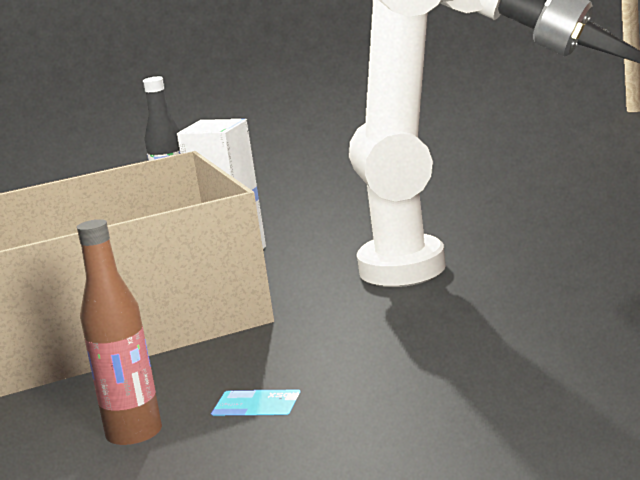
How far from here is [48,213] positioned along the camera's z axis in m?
1.60

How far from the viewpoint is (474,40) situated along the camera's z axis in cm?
308.5

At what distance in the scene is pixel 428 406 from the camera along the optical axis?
1.22 metres

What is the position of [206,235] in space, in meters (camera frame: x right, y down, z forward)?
(-0.136, -0.005, 1.420)

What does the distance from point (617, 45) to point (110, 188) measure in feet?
2.31

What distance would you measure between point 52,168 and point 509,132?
35.67 inches

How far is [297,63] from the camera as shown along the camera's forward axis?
3.10 m

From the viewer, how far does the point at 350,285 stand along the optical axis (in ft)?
5.14

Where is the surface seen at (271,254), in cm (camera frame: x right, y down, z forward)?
(-7.0, 2.1, 172.2)

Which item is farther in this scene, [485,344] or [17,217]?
[17,217]

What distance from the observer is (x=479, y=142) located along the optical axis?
214.6cm

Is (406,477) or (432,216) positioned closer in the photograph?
(406,477)

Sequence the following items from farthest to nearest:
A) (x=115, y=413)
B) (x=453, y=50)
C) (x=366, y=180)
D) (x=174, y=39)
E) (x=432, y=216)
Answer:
(x=174, y=39) → (x=453, y=50) → (x=432, y=216) → (x=366, y=180) → (x=115, y=413)

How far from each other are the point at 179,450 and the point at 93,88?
2092 mm

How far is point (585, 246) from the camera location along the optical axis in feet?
5.21

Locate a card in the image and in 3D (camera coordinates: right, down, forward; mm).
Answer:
(256,402), at (-68, 174, 1276)

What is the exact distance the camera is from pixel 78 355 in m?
1.40

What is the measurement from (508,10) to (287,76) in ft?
4.60
